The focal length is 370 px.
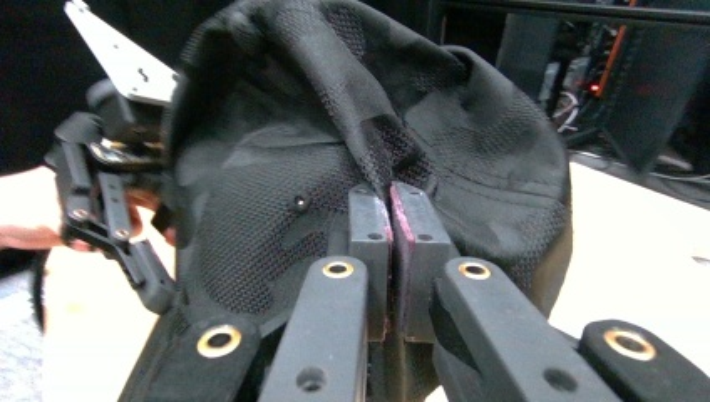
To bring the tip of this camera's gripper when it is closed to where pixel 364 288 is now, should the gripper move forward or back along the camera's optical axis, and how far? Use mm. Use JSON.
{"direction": "back", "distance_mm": 46}

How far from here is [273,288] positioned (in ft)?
0.360

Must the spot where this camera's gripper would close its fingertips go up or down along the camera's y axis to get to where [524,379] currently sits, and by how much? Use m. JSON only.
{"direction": "down", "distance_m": 0.017}

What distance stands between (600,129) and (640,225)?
185.4 centimetres

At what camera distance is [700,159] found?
5.698 feet

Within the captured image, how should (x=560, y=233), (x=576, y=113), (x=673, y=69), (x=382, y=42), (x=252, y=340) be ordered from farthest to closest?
(x=576, y=113) > (x=673, y=69) > (x=382, y=42) > (x=560, y=233) > (x=252, y=340)

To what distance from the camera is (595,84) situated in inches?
75.86

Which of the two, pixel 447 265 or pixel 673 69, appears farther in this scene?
pixel 673 69

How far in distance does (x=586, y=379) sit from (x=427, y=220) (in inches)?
1.85

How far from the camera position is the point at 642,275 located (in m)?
0.334

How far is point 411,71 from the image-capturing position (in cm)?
15.9

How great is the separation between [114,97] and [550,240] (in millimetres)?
235

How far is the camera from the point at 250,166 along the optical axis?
0.435ft

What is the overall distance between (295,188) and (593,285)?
32.5 cm

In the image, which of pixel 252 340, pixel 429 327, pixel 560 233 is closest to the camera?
pixel 252 340

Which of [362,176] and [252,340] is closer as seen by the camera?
[252,340]

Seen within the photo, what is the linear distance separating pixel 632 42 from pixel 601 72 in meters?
0.217

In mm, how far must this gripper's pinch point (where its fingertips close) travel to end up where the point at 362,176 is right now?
19

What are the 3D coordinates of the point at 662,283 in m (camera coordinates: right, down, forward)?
(0.277, 0.075, 0.325)

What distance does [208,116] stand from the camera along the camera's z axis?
0.511ft

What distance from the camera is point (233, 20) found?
12.7 centimetres

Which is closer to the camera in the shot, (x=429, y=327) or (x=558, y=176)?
(x=429, y=327)

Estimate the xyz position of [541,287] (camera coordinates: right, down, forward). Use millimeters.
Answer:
(56, 26, 107)

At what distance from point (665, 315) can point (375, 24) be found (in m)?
0.335

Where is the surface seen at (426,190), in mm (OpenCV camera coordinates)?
(25, -4, 126)

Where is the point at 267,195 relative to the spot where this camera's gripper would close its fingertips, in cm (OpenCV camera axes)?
(-3.7, -0.8, 0.5)

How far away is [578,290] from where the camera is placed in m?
0.322
